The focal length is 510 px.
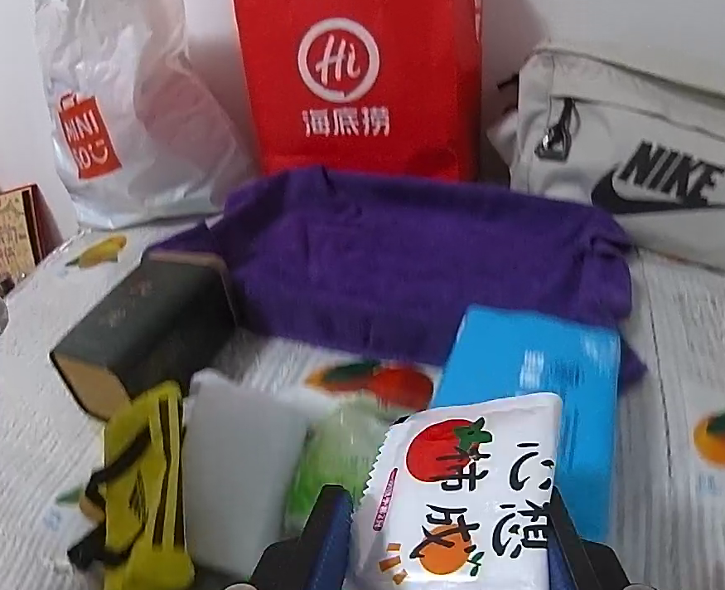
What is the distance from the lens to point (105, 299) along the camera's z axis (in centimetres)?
33.2

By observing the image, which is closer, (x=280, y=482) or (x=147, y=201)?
(x=280, y=482)

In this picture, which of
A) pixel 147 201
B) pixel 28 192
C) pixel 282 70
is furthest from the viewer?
pixel 28 192

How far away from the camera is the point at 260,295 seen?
359mm

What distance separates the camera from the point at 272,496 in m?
0.207

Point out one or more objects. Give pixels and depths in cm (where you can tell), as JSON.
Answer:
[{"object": "yellow pouch", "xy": [140, 494]}, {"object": "green-printed pack", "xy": [339, 461], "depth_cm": 23.1}, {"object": "white pack", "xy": [239, 470], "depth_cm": 21.1}]

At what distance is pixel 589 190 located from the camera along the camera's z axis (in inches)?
16.58

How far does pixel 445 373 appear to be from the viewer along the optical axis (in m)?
0.244

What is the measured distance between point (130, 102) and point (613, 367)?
48.5cm

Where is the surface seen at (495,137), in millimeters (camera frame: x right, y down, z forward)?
(130, -164, 494)

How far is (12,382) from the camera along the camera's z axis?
373 mm

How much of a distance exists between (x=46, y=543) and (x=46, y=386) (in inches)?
6.19

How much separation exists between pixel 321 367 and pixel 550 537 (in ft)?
0.843

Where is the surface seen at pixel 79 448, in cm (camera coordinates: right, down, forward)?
(-20.0, 9.6, 30.3)

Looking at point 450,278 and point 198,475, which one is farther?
point 450,278

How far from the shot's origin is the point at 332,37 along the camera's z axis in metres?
0.450

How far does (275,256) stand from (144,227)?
22.3cm

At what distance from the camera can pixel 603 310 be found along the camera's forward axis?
0.974ft
